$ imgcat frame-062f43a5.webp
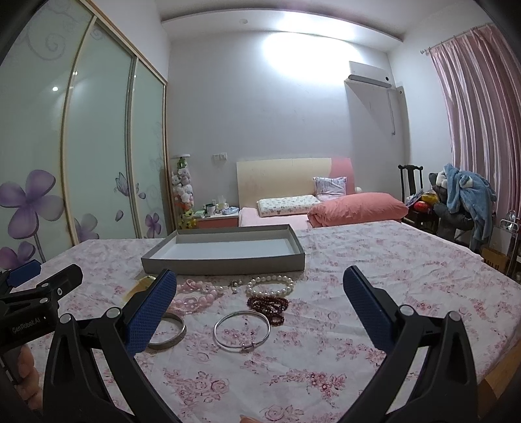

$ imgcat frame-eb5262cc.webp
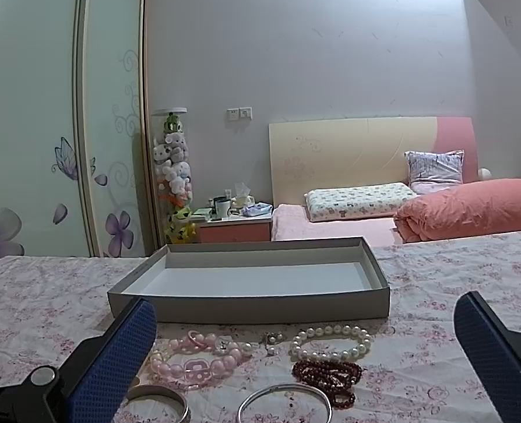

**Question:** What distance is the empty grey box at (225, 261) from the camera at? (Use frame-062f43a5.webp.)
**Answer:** Approximately 0.3 metres

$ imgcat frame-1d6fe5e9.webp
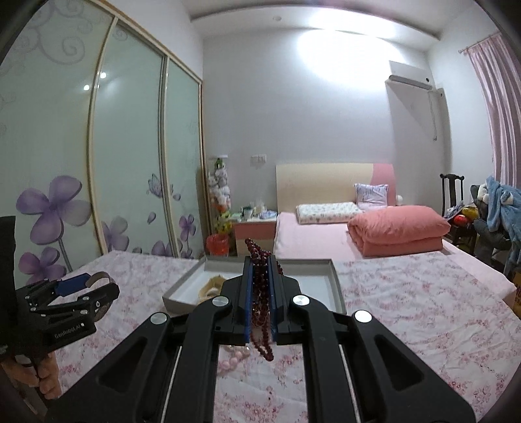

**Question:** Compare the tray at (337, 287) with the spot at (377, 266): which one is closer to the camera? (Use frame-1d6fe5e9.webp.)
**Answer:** The tray at (337, 287)

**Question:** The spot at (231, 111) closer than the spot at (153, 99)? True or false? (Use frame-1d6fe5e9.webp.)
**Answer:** False

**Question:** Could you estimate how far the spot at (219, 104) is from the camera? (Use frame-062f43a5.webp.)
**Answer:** Approximately 2.2 metres

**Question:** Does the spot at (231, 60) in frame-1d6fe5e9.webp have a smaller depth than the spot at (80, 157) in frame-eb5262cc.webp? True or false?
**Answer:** False

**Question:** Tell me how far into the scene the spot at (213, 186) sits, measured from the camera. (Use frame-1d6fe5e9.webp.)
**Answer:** Approximately 2.2 metres

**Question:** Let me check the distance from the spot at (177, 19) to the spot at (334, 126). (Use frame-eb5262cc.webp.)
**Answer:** Approximately 1.4 metres

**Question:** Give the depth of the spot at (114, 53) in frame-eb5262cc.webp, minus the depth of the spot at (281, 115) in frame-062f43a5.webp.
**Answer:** -0.4 metres

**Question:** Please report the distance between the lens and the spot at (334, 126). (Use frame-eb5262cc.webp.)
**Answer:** Approximately 2.3 metres

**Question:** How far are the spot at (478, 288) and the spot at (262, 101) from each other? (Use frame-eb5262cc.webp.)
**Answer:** Approximately 2.2 metres

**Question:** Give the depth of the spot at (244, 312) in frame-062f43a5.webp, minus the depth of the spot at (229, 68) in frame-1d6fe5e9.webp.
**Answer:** -1.9 metres

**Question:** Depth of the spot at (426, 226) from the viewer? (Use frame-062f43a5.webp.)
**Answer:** Approximately 1.8 metres

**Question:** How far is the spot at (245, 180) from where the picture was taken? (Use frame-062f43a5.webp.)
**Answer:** Approximately 2.3 metres

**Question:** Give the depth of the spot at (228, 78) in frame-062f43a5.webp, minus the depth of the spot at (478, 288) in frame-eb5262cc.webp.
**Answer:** 1.8 metres

